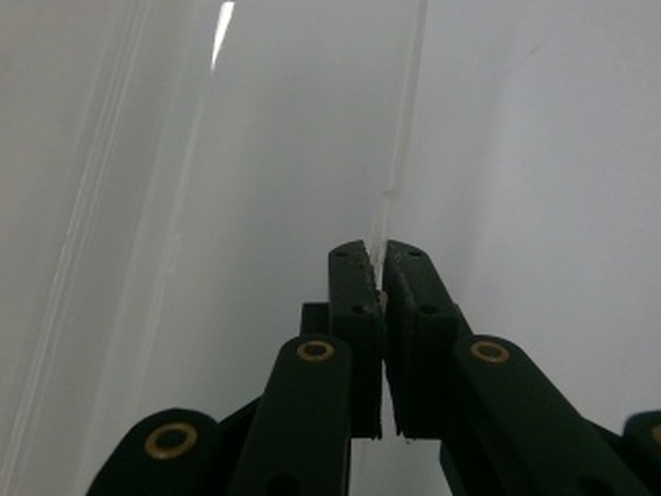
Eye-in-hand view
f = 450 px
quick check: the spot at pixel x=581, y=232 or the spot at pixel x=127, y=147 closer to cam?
Looks like the spot at pixel x=581, y=232.
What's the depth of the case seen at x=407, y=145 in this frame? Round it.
About 0.15 m.
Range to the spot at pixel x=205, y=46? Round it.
Maybe 0.18 m.
